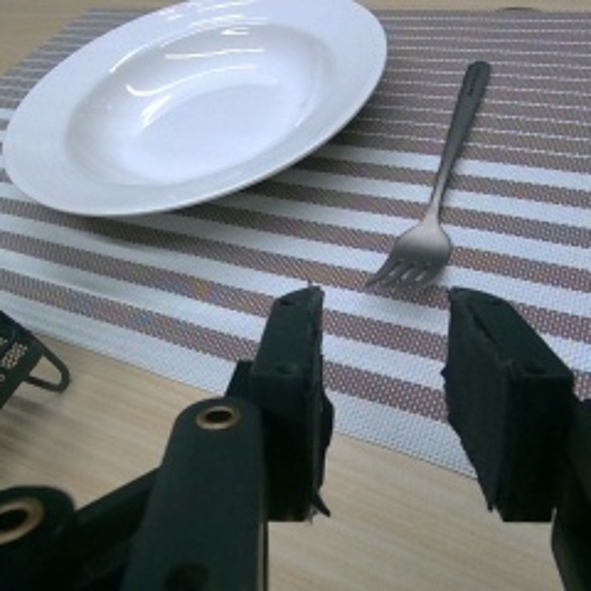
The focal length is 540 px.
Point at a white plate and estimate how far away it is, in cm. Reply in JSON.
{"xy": [200, 97], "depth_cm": 33.0}
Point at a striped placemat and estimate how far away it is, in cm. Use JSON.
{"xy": [153, 289], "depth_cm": 24.4}
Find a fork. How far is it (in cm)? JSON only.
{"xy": [422, 252], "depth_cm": 22.6}
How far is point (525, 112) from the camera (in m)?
0.277
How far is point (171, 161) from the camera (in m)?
0.293
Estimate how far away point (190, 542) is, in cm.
5.0
